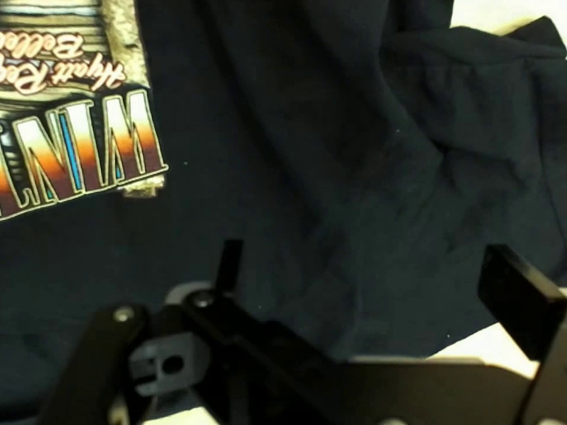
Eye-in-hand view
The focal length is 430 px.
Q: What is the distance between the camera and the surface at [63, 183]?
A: 8.9 in
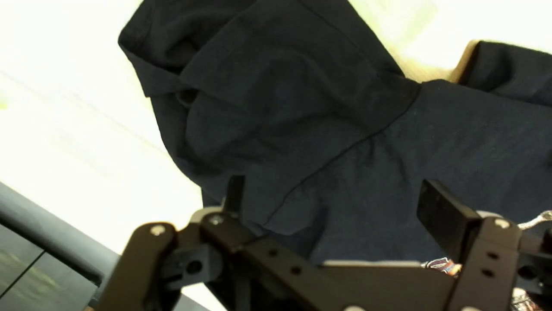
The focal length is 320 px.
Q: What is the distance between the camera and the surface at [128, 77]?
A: 10.3 in
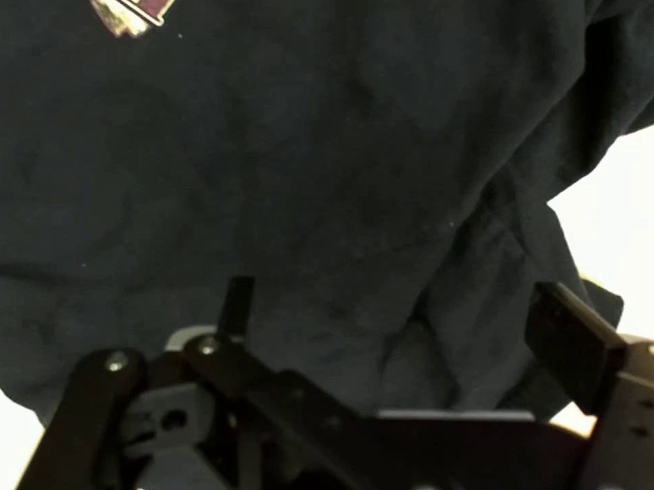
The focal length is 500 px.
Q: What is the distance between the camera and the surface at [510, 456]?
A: 3.4 in
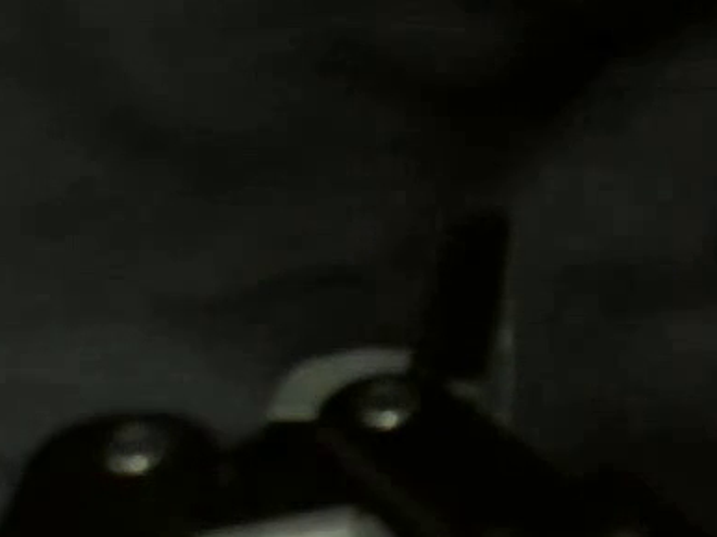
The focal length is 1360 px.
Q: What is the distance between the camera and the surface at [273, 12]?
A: 6.3 in
